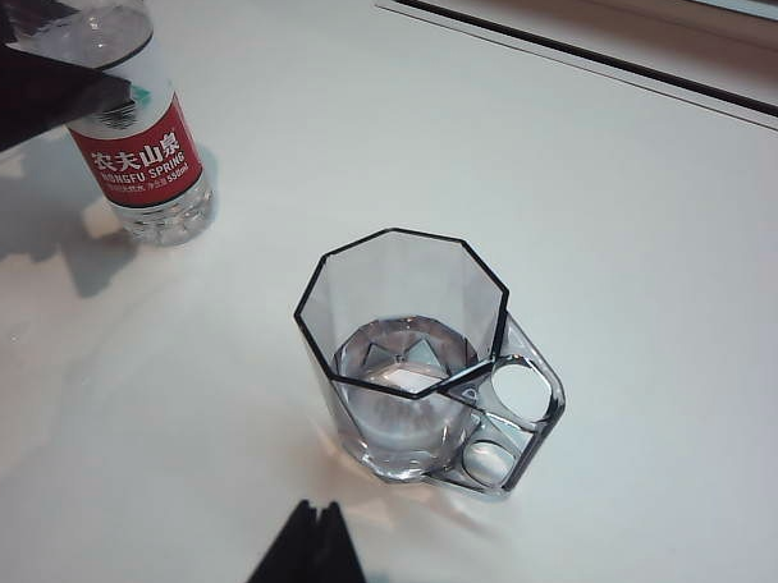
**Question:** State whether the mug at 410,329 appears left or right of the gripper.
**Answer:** right

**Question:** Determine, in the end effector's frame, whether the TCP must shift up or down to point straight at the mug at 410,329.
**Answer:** down

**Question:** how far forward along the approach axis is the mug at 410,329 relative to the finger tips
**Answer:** 17.0 centimetres

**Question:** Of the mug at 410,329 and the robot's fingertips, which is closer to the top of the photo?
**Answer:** the mug at 410,329

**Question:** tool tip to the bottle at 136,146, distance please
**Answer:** 27.4 centimetres

